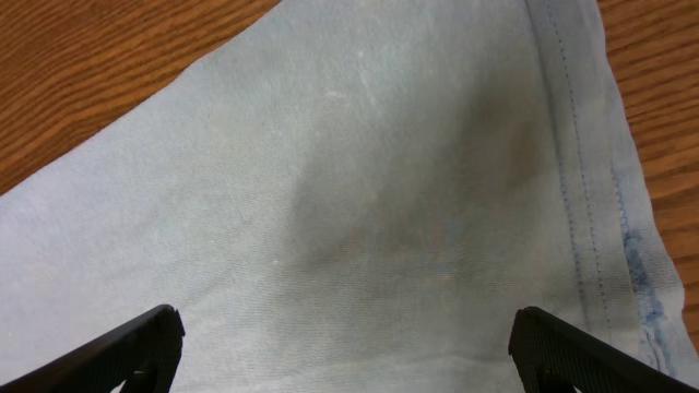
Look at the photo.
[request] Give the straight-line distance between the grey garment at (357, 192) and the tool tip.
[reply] 0.064 m
